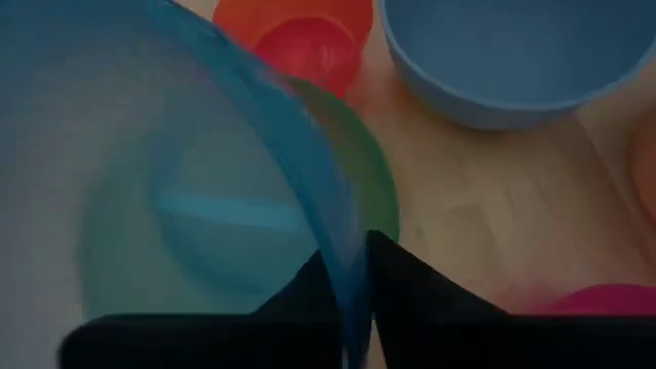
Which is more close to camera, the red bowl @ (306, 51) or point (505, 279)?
point (505, 279)
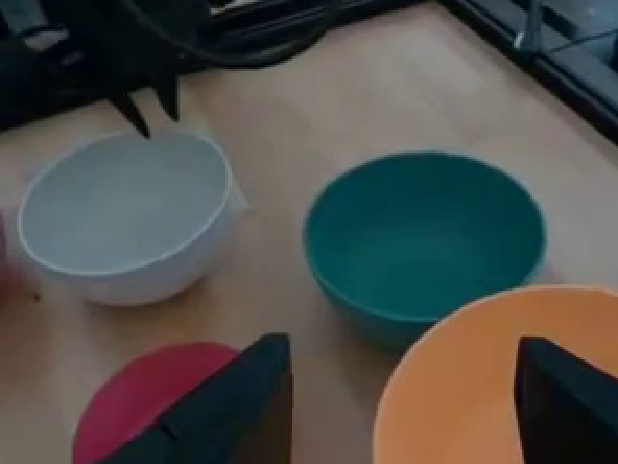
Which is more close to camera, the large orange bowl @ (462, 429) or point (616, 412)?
point (616, 412)
